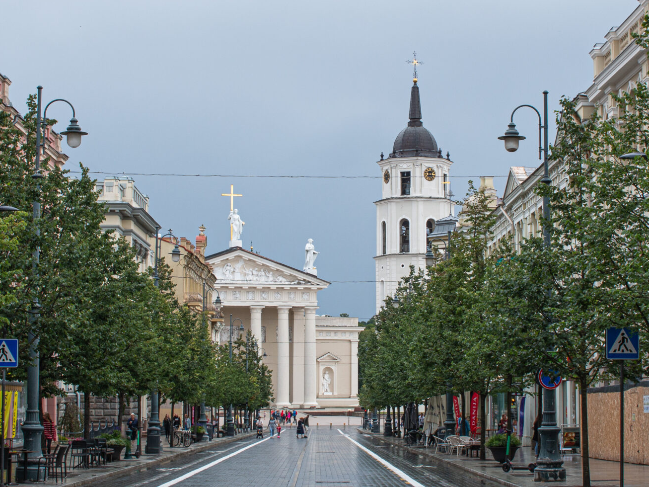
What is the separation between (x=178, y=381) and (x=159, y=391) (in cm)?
95

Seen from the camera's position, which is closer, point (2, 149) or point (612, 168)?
point (612, 168)

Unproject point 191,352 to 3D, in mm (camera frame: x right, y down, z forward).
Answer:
(-6370, 5197, 61131)

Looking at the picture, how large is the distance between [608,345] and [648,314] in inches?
32.8

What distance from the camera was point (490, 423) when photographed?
6929 centimetres

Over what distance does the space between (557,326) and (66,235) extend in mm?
11979

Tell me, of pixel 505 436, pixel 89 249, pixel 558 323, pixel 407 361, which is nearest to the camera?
pixel 558 323

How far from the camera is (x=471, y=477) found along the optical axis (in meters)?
33.5

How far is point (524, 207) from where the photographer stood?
6475 centimetres

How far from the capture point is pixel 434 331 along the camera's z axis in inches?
1905

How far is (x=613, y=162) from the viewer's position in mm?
24444

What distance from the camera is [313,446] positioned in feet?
212

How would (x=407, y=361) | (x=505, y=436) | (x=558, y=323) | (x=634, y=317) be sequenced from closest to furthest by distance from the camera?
(x=634, y=317), (x=558, y=323), (x=505, y=436), (x=407, y=361)

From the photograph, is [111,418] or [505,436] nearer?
[505,436]

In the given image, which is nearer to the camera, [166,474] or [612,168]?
[612,168]

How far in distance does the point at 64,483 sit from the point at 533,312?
11.2m

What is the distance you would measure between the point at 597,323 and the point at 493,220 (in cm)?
2447

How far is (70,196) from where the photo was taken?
30.7m

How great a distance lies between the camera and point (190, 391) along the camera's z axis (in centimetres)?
6192

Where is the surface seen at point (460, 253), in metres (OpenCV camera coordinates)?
(5.32, 0.37, 49.94)

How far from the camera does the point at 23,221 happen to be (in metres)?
25.0

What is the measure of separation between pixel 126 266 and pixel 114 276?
9.32 feet

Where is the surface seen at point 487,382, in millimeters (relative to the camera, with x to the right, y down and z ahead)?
(6045, 5141, 47323)
